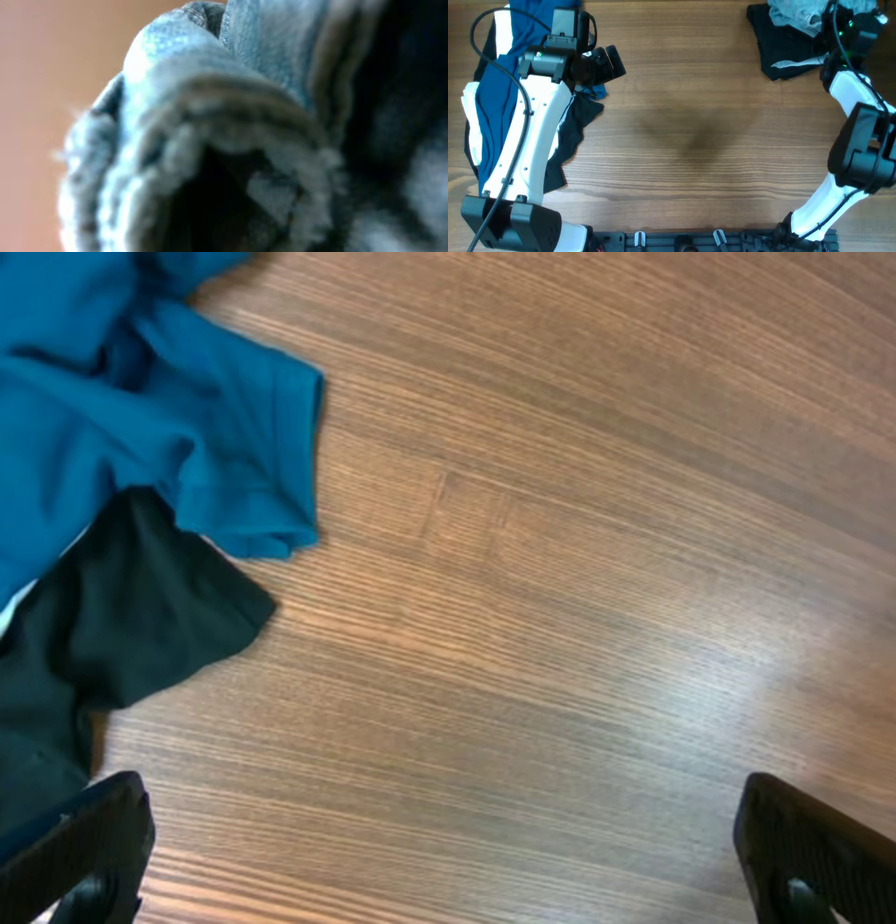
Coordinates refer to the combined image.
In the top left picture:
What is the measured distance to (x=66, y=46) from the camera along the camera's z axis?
247 millimetres

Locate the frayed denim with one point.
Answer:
(209, 126)
